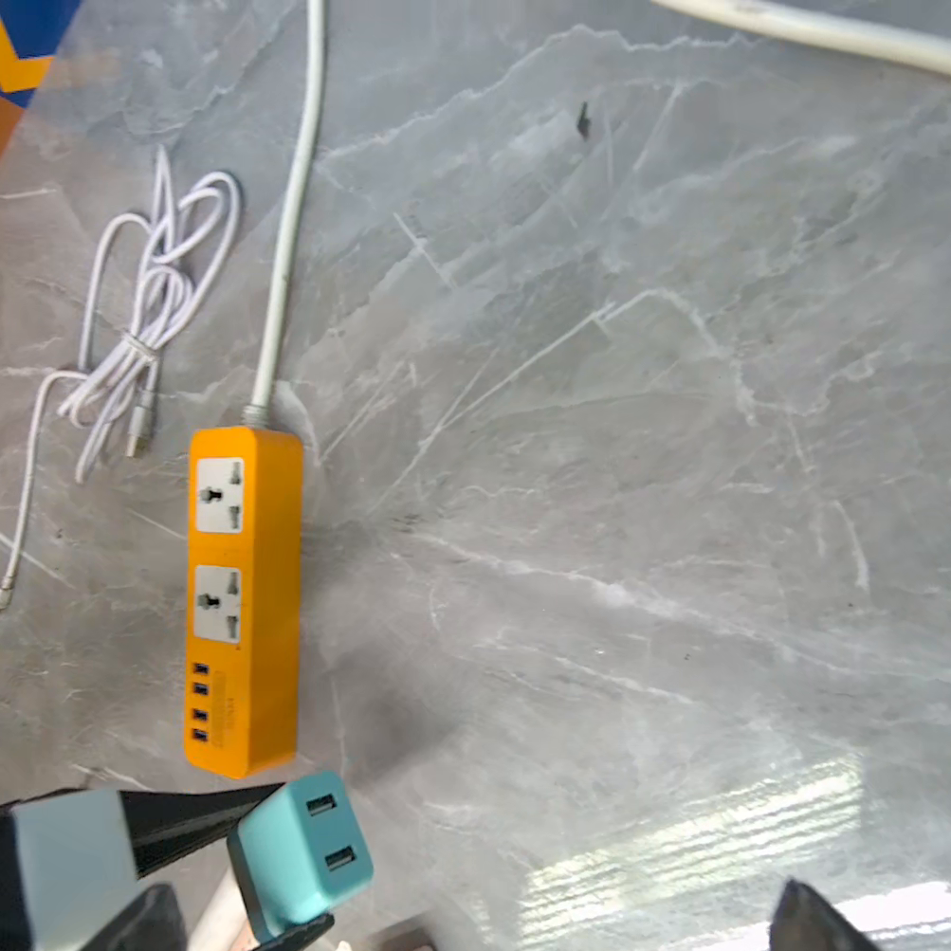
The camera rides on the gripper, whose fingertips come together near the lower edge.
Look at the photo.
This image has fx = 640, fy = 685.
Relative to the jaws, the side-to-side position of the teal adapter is 6cm left.
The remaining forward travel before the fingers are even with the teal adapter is 9cm.
